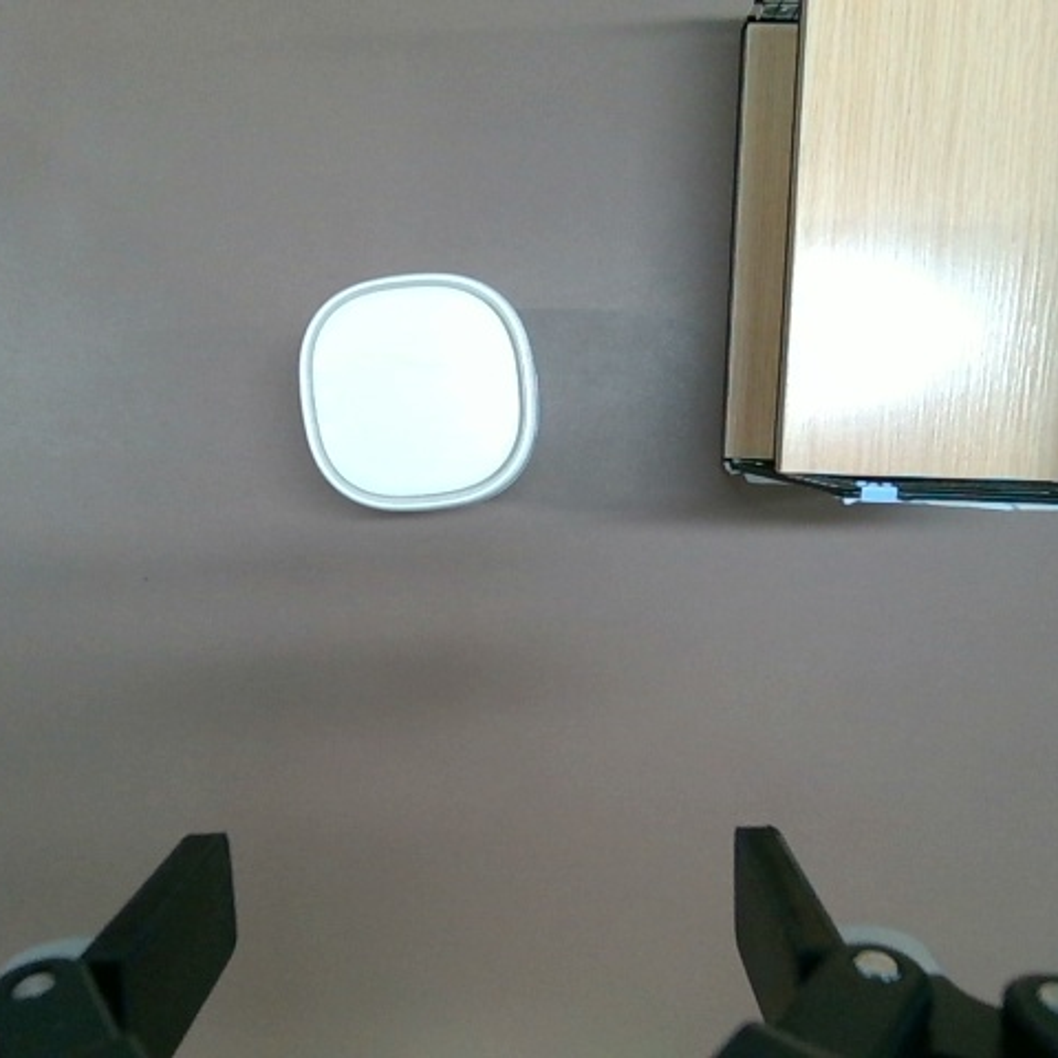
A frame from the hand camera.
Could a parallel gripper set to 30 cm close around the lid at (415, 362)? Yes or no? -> yes
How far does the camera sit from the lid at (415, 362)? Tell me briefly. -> The camera sees the lid at (415, 362) at a depth of 47.2 cm.
